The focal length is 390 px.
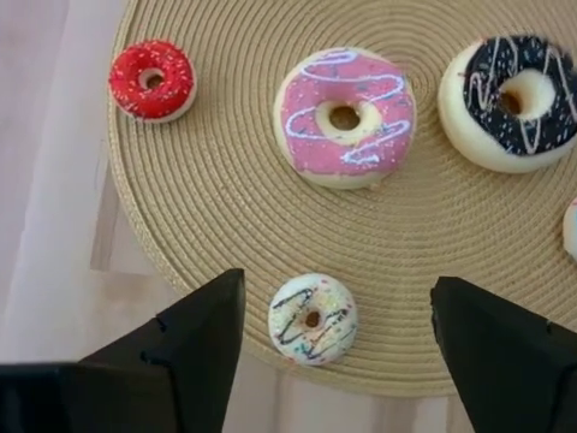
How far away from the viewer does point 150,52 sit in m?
0.231

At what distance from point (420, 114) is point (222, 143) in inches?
4.85

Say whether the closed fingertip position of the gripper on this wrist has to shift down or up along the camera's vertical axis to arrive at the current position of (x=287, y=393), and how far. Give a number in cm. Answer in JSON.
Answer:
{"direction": "down", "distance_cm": 8.1}

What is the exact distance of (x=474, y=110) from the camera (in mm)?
207

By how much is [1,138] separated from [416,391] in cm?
29.1

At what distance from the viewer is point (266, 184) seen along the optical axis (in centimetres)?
23.6

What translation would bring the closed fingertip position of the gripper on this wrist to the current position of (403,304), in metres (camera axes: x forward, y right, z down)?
(0.114, 0.051, 0.031)

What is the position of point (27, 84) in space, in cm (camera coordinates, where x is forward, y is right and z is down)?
(25.1, -16.4, -8.3)

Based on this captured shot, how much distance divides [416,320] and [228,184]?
13.6cm

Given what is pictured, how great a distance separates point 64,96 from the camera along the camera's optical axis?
24.9cm

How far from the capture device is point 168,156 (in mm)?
240

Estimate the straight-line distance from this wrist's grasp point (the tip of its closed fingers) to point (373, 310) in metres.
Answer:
0.124

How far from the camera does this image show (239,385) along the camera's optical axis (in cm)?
22.2

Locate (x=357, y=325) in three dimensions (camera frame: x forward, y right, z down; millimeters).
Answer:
(211, 38, 60)

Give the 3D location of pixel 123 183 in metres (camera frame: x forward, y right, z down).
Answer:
(0.238, -0.099, -0.020)

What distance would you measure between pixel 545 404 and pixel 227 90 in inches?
9.01

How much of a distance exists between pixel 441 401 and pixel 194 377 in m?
0.197

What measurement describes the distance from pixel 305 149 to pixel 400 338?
120 millimetres

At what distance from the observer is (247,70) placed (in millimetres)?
247

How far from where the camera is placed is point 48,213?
23.9 cm

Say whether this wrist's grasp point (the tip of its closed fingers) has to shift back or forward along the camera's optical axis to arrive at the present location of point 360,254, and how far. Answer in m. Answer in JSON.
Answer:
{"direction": "forward", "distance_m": 0.119}

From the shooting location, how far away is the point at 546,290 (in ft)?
0.727
